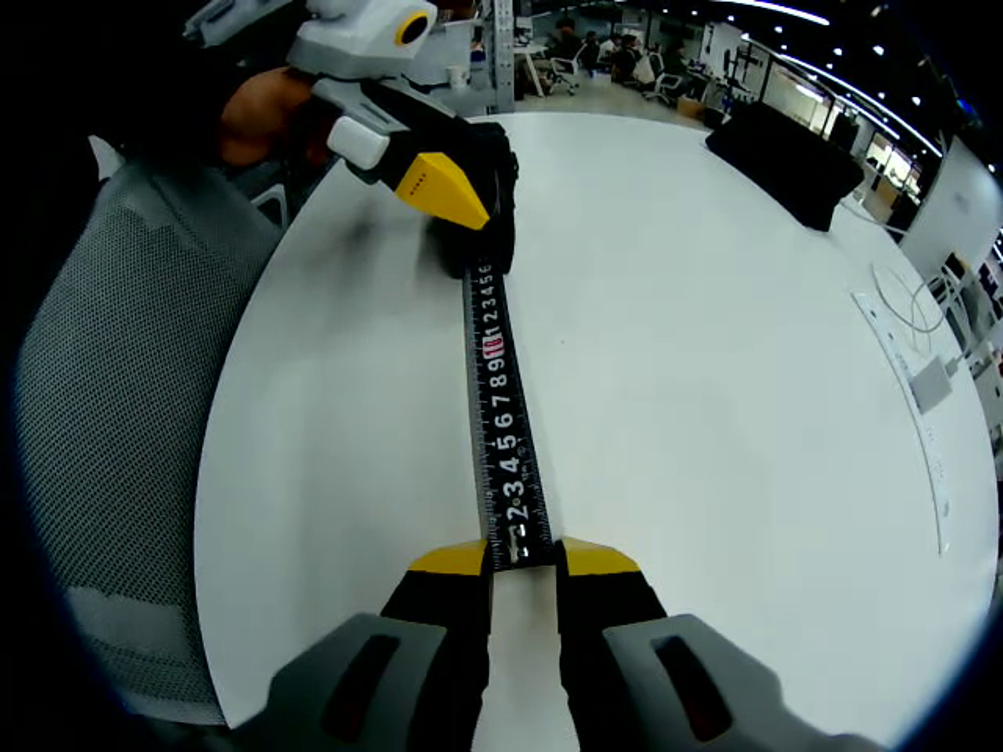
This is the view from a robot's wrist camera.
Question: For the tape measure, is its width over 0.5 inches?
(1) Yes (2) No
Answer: (1) Yes

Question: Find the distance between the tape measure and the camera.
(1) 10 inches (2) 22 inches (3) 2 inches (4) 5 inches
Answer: (4) 5 inches

